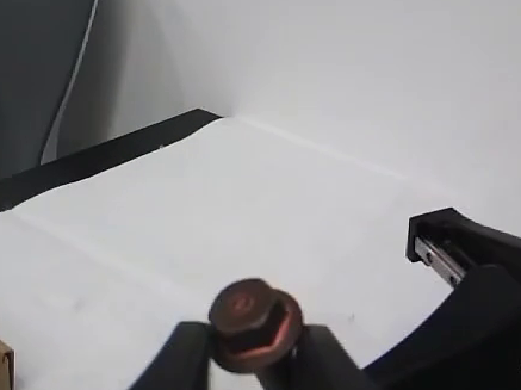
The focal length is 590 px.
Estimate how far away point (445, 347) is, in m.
0.162
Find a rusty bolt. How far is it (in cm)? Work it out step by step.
Position in the image: (255, 319)
Opposite edges: (255, 279), (255, 371)
Size in the image = 371 − 279 = 92 px
True size ≈ 1.8 cm
Distance from the camera = focal length × true size ÷ size in the image = 590 × 1.8 ÷ 92 = 11.5 cm
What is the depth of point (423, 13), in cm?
69.0
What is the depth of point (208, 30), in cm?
85.3
